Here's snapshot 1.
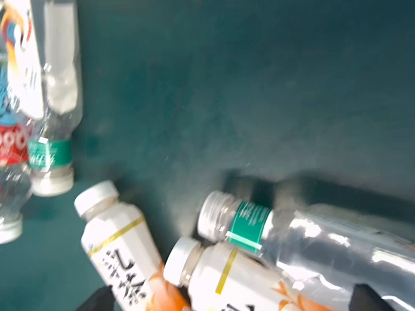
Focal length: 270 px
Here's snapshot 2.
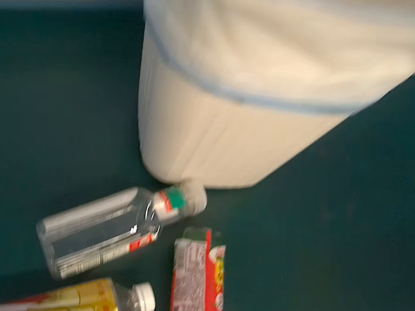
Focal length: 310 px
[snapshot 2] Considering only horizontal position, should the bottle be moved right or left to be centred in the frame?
right
